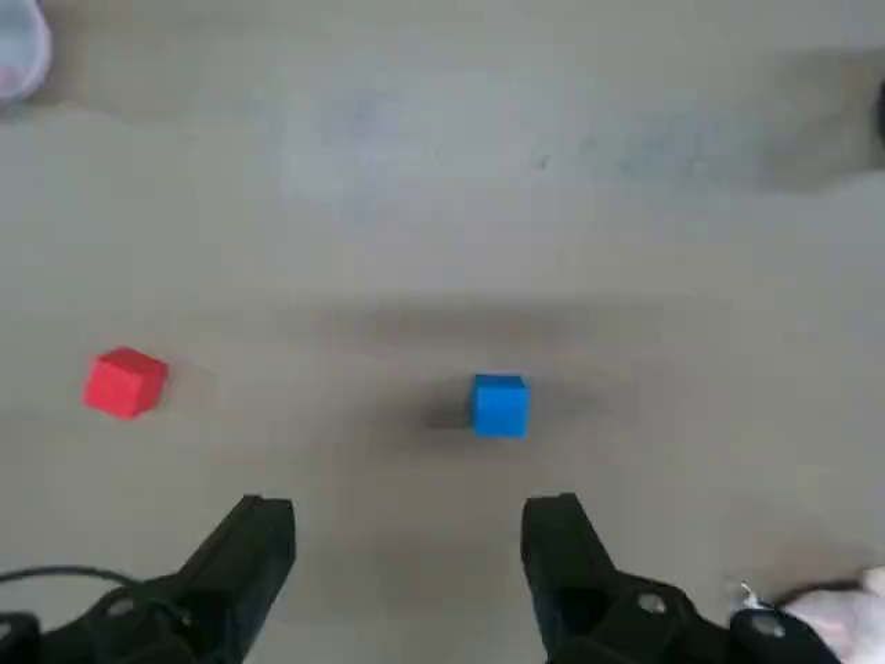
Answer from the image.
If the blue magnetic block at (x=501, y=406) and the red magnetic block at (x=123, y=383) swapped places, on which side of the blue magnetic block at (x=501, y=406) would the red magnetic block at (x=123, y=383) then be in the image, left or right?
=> right
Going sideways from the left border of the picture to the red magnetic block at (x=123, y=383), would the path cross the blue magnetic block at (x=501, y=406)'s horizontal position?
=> no
